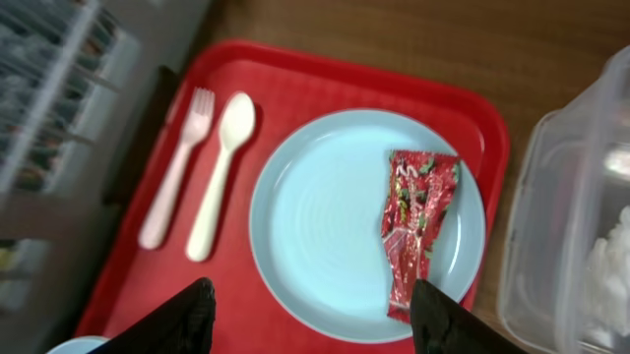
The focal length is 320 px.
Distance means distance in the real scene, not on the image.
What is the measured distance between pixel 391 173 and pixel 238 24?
229 millimetres

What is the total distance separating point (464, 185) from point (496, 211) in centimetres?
3.9

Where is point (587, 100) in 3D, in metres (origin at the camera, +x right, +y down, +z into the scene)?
(0.162, -0.044, 0.186)

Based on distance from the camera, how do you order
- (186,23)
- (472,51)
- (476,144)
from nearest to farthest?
(476,144)
(472,51)
(186,23)

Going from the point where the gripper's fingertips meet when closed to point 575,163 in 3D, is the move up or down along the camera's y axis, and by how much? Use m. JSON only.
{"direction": "up", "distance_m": 0.042}

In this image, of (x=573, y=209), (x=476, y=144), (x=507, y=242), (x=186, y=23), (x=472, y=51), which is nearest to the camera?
(x=573, y=209)

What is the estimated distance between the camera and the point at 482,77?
288mm

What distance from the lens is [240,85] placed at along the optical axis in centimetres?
32.1

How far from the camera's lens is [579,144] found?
0.583ft

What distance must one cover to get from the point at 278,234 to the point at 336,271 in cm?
5.9

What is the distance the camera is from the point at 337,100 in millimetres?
301

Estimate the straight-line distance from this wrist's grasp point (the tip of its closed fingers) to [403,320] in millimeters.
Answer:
180

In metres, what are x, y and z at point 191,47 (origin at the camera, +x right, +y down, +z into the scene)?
(-0.130, -0.139, 0.343)

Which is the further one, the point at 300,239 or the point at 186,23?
the point at 186,23

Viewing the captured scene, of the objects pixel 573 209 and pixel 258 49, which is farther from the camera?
pixel 258 49

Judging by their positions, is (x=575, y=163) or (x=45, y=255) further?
(x=45, y=255)

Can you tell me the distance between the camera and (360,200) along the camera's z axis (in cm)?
27.6

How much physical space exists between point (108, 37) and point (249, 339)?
0.278 metres

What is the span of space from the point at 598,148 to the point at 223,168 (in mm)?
265

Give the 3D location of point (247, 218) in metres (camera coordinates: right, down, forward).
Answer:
(-0.058, 0.039, 0.290)

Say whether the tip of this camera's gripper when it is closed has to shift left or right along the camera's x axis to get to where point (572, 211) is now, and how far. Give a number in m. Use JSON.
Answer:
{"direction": "right", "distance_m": 0.136}

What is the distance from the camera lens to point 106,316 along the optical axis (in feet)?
0.943

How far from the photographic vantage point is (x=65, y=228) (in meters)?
0.269

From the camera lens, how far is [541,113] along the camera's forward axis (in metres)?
0.273

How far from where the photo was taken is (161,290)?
28.8cm

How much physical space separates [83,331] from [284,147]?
240 millimetres

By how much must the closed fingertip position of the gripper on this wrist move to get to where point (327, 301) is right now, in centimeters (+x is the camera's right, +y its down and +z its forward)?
(1.3, 6.8, 16.7)
